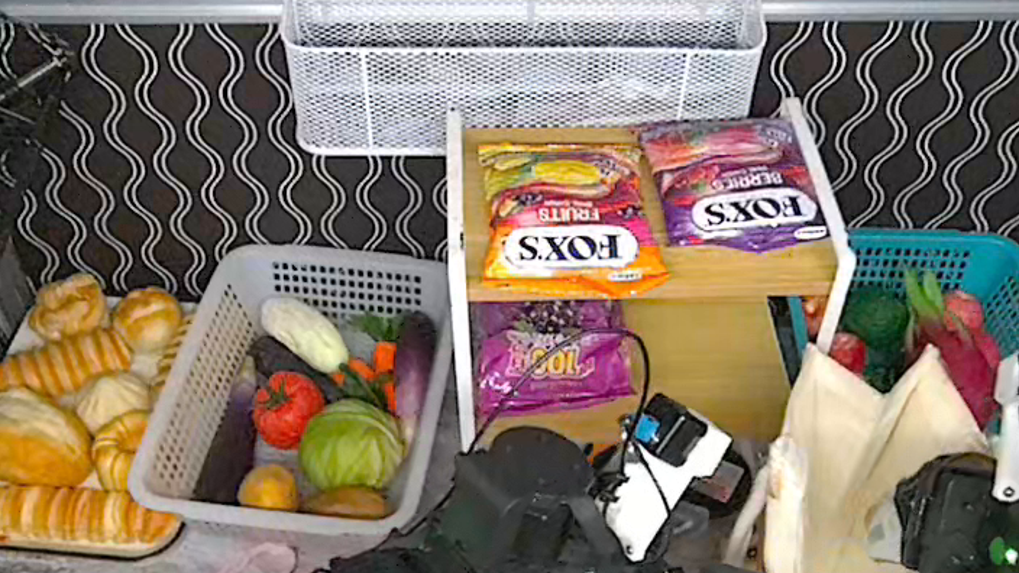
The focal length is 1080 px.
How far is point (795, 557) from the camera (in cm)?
74.5
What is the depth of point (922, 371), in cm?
81.2
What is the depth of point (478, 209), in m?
0.813
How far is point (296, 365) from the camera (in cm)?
113.3
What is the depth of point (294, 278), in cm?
116.4
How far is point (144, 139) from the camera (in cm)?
109.3
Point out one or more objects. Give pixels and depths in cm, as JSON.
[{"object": "red tomato", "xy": [284, 402], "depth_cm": 106.3}, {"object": "oval bread roll", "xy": [20, 437], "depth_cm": 106.2}, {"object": "long braided bread loaf", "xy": [3, 511], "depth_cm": 103.3}, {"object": "white plastic vegetable basket", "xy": [300, 389], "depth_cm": 107.1}, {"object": "green cabbage", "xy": [353, 444], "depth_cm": 100.6}]
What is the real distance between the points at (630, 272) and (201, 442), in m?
0.498
